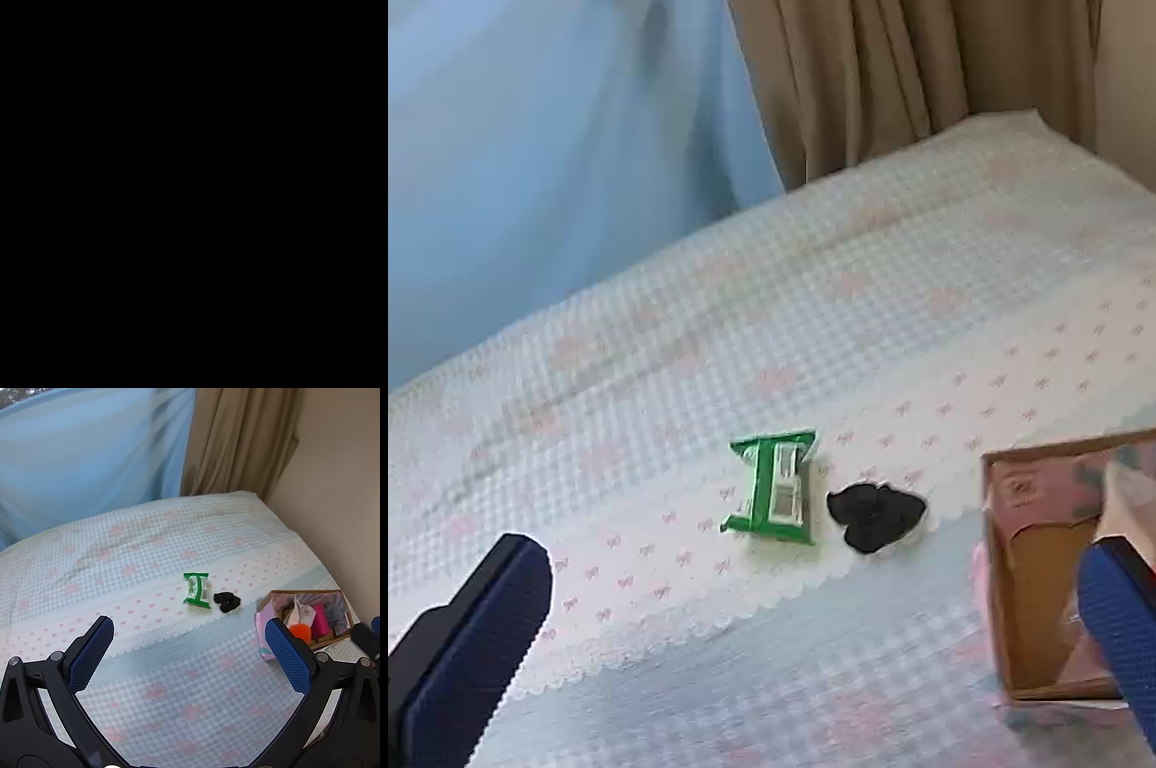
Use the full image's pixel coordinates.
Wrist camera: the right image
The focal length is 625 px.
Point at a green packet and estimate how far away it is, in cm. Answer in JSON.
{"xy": [775, 489], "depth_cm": 50.2}
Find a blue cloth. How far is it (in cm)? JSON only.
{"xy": [424, 159], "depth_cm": 81.9}
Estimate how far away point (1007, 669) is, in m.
0.308
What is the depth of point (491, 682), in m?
0.081
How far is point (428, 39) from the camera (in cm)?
71.3
